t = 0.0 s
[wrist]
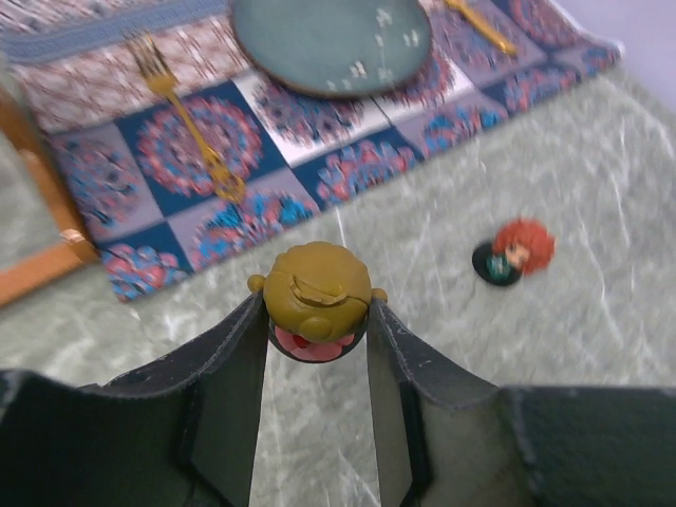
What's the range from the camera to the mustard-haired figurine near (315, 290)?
127 millimeters
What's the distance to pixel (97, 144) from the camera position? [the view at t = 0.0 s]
361 millimeters
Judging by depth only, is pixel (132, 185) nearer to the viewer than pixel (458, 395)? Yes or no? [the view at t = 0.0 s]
no
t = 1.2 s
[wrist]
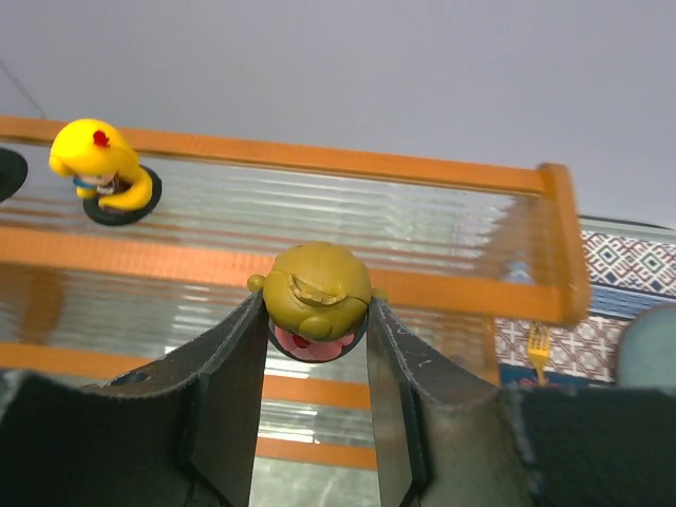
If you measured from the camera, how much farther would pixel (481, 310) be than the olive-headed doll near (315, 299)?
101 millimeters
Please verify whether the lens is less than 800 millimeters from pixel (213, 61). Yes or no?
yes
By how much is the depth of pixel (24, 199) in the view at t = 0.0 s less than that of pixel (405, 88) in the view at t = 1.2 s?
121 millimeters
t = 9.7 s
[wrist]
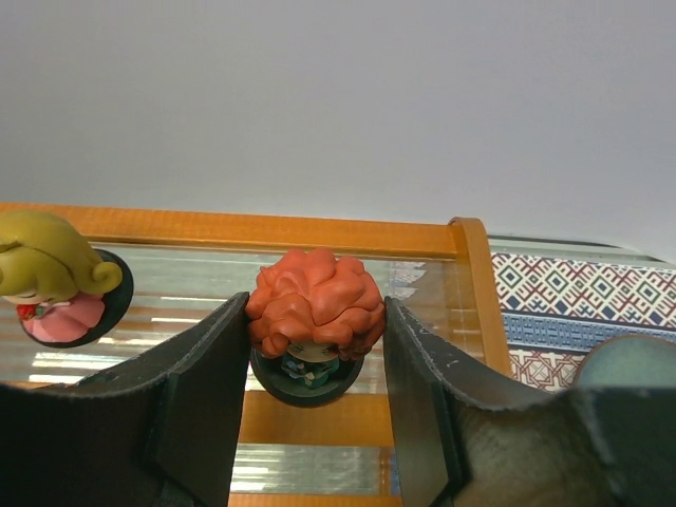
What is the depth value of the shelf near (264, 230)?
201 millimeters
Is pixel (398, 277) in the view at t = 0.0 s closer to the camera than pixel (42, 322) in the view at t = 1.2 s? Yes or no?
yes
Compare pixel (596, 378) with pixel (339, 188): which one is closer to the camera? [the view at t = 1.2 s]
pixel (339, 188)
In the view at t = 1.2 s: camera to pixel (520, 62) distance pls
404 millimeters
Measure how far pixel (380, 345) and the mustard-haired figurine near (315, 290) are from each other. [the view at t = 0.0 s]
33 millimeters
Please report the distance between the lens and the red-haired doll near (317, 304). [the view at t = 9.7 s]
121 millimeters
